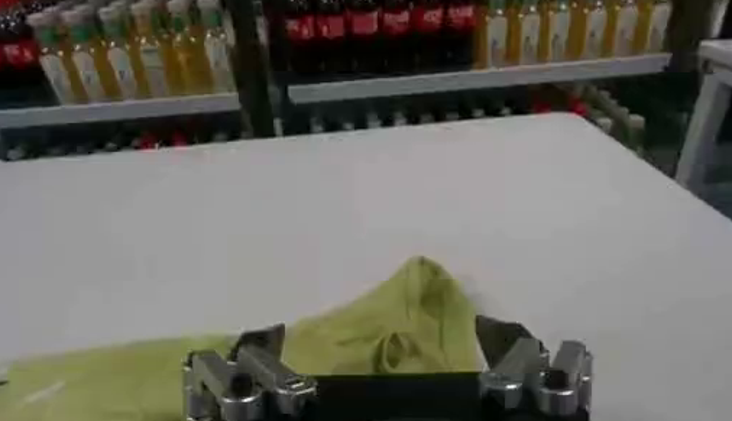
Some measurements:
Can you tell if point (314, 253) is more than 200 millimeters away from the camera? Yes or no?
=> Yes
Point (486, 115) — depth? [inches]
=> Depth: 50.3 inches.
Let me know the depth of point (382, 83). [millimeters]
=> Point (382, 83) sits about 1093 millimeters away.
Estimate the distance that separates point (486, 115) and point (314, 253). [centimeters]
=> About 98.9 centimeters apart.
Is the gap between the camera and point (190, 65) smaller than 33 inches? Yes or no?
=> No
